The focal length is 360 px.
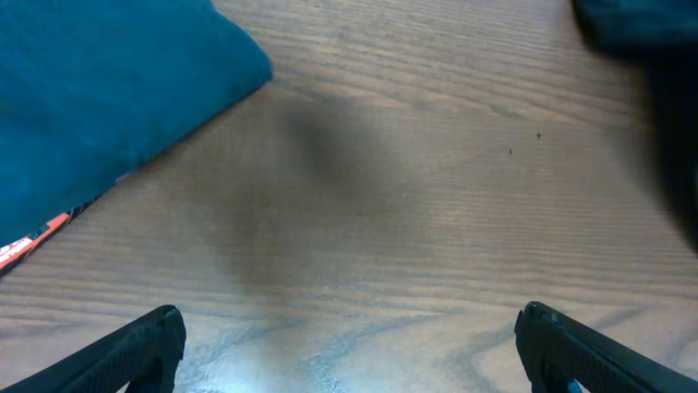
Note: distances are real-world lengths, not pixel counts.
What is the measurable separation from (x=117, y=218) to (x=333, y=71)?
212 millimetres

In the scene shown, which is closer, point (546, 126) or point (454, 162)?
point (454, 162)

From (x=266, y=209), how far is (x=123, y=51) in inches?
5.41

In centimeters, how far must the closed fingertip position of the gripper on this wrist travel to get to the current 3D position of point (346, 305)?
17.9

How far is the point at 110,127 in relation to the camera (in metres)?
0.20

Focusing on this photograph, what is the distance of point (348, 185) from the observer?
0.29m

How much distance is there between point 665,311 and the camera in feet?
1.03

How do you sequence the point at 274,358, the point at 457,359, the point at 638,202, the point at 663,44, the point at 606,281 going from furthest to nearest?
1. the point at 663,44
2. the point at 638,202
3. the point at 606,281
4. the point at 457,359
5. the point at 274,358

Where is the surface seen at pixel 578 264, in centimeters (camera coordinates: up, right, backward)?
(-6.0, 20.2, -31.2)

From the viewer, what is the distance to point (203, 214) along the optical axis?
10.51 inches

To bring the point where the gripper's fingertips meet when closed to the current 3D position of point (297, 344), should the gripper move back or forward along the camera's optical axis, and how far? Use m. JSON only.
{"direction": "forward", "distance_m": 0.159}

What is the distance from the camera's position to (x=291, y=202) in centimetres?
28.2

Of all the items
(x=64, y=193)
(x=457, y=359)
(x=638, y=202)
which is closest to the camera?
(x=64, y=193)

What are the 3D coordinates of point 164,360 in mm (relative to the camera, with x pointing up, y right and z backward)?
(-40, -46, -85)

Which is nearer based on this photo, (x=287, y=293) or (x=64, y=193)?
(x=64, y=193)

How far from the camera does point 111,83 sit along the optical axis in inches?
8.02

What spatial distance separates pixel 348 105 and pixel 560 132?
0.21 metres

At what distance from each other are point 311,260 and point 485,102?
0.23 meters

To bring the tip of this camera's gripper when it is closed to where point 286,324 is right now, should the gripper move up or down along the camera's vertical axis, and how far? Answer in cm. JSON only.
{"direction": "down", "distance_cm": 5.9}

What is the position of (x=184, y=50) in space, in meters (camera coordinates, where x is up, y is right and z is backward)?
(0.099, -0.112, -0.236)

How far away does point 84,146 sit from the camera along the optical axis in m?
0.19

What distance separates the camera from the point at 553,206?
1.062 ft

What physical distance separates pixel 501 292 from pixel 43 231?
1.112 feet

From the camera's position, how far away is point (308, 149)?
0.973 feet

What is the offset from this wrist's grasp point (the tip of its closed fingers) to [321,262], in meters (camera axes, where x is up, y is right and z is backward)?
(-0.016, -0.022, -0.178)

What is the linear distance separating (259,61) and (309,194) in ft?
0.37

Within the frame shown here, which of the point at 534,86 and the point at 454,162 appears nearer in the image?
the point at 454,162
